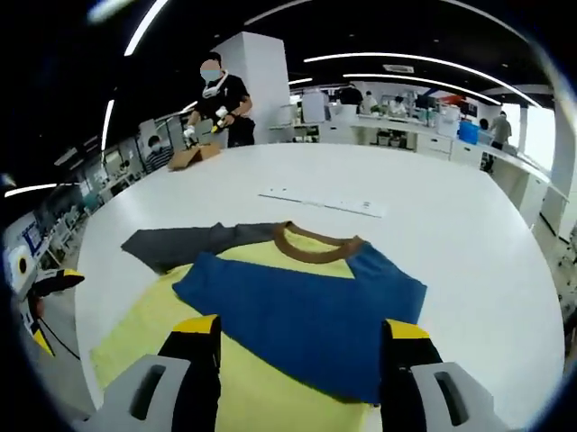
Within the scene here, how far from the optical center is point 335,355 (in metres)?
0.14

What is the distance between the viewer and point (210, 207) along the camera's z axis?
0.44 meters

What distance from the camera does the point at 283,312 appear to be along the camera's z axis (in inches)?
7.51

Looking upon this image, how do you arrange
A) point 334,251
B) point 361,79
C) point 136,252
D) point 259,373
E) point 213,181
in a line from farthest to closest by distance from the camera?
point 361,79 → point 213,181 → point 136,252 → point 334,251 → point 259,373

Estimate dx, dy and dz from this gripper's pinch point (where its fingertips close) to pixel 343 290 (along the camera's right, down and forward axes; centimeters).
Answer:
(4.1, 1.1, 7.8)

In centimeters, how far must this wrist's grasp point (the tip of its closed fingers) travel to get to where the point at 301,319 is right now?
6.5

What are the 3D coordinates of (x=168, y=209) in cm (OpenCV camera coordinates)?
(-39.8, -7.0, 48.6)

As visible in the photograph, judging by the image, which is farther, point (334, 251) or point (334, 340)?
point (334, 251)

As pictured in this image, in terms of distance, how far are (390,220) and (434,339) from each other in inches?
8.75

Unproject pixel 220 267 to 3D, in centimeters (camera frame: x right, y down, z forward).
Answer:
(-11.0, 5.1, 25.3)

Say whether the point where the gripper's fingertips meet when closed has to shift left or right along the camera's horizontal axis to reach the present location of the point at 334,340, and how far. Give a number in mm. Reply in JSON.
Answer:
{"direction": "right", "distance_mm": 23}

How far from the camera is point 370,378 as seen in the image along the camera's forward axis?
0.388ft

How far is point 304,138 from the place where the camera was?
8.492 feet

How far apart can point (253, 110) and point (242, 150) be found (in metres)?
1.68

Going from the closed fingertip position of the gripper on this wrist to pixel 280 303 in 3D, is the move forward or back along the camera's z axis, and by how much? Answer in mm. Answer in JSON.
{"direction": "forward", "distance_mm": 73}

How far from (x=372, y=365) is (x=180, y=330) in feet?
0.50

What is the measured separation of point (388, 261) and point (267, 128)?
109.70 inches

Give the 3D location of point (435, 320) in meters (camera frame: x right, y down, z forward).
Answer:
(0.151, 0.098, 0.154)

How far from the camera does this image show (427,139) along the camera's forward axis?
1.50m

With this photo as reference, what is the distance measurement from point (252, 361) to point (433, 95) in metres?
6.51

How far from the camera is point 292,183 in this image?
494mm

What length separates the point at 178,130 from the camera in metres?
4.15

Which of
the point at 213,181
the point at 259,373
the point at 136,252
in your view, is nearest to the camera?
the point at 259,373

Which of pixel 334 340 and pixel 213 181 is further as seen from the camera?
pixel 213 181

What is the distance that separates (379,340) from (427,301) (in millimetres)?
83

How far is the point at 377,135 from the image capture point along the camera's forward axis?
151.88 inches

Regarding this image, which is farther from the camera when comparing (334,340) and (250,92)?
(250,92)
